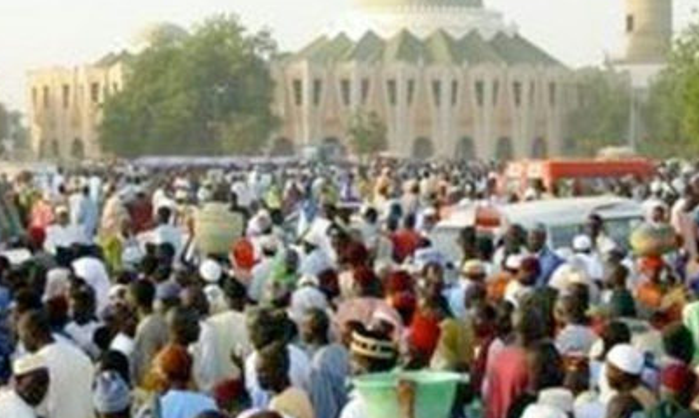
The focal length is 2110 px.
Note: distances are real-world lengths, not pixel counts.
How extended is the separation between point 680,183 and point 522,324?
21442mm

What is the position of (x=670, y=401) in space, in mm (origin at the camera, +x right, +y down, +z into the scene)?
(1064, 639, 7020)

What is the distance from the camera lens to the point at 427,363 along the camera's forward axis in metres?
9.95

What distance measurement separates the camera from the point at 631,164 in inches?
1467

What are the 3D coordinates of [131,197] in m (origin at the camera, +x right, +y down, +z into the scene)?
(-2.42, -0.13, 23.41)

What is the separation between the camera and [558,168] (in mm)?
32936

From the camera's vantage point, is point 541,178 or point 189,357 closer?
point 189,357

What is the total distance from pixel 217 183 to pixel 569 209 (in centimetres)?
1370

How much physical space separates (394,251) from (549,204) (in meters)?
2.60

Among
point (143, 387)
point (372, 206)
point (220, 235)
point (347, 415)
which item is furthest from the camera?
point (372, 206)

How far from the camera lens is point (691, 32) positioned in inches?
1988

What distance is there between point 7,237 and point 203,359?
1032 cm

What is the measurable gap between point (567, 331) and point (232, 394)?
7.61ft

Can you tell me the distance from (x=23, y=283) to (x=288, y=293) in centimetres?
172

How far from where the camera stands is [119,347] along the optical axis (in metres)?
10.1

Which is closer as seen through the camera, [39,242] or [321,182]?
[39,242]

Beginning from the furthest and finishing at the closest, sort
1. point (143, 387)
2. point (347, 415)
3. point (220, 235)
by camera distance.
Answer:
point (220, 235), point (143, 387), point (347, 415)

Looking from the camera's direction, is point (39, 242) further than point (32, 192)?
No

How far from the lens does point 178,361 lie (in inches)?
316

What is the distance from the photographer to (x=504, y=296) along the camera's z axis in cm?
1202

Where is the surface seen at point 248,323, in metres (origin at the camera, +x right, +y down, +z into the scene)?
(-0.47, 0.53, 9.85)

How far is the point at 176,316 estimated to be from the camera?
9176 millimetres

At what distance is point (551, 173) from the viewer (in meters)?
32.3
